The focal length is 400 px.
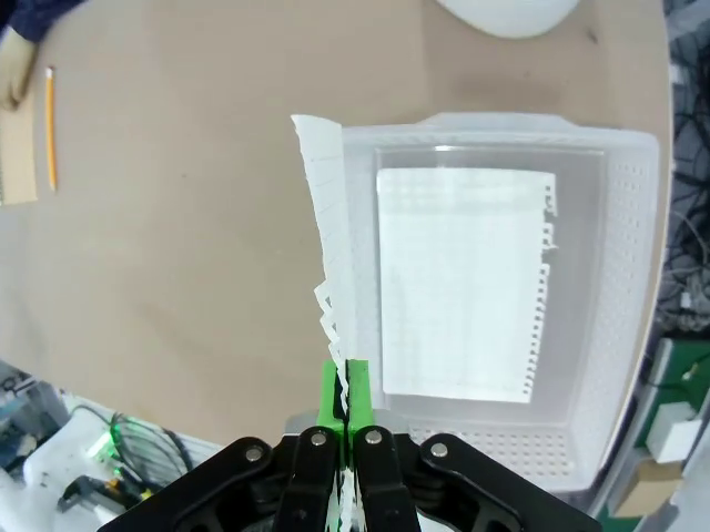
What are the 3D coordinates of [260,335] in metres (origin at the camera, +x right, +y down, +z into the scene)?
(-0.096, 0.059, 0.401)

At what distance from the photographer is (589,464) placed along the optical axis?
10.78 inches

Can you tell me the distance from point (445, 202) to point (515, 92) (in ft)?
0.341

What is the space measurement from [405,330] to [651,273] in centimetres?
22.5

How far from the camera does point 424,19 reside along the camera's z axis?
0.266 m

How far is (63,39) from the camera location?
1.170ft

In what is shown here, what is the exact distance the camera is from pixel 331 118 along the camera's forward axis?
312 millimetres

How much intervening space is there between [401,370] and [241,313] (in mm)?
169

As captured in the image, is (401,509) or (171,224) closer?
(401,509)

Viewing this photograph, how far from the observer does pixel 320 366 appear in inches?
15.45

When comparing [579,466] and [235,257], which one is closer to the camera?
[579,466]

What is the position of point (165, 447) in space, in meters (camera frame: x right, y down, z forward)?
(-0.409, 0.369, 0.754)

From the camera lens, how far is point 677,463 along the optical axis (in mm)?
930

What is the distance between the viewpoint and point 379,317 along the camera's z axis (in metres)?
0.354

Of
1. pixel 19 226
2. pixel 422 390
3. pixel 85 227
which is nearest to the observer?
pixel 422 390

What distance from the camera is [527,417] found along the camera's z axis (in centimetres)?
34.8

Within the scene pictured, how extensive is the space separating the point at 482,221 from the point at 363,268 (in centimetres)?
10.7

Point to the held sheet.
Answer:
(327, 277)
